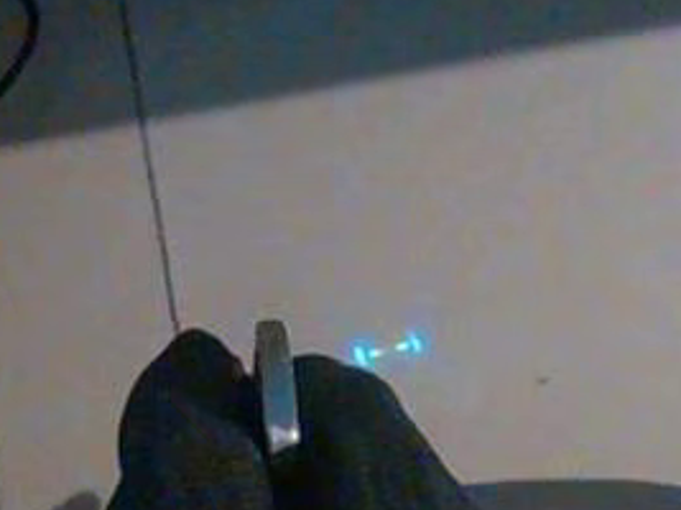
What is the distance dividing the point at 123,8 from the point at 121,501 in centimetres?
57.2

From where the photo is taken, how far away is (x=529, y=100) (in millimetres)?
620

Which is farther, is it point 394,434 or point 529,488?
point 529,488

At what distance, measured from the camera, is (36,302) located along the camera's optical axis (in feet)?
1.93

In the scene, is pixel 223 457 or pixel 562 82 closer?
pixel 223 457

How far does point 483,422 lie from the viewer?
617mm

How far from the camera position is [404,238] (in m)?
0.61

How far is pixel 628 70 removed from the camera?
0.62 m

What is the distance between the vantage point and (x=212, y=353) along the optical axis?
9.2cm

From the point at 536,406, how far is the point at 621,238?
10.8 cm

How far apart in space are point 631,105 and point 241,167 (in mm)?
225

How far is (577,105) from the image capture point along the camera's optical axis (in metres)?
0.62

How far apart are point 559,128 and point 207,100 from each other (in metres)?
0.20

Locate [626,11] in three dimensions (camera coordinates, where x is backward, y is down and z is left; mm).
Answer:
(-623, -137, -158)

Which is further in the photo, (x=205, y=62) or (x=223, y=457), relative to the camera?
(x=205, y=62)

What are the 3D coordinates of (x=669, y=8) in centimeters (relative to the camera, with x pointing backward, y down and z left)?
(-62.5, -13.8, -18.2)

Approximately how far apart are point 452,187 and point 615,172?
92mm

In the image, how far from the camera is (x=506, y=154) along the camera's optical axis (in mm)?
619

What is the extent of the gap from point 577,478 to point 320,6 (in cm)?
31.1

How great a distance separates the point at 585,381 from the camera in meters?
0.62

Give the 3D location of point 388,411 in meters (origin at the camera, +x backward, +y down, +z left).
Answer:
(-0.083, 0.013, -0.004)
